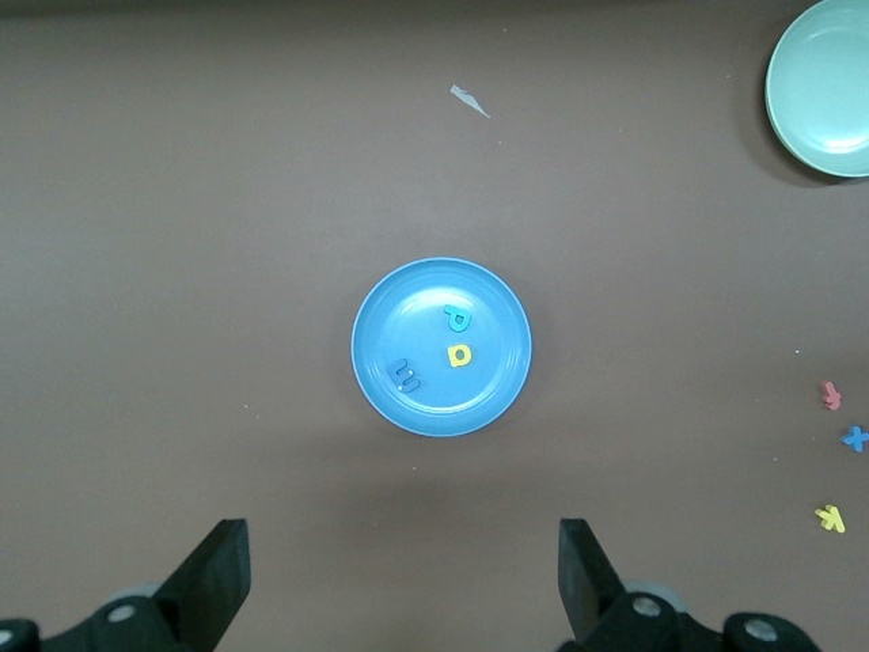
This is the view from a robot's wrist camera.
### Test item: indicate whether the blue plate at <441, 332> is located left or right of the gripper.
right

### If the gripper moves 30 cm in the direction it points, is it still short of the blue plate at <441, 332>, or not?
yes

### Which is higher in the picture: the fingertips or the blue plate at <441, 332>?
the blue plate at <441, 332>

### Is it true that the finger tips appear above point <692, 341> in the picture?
no

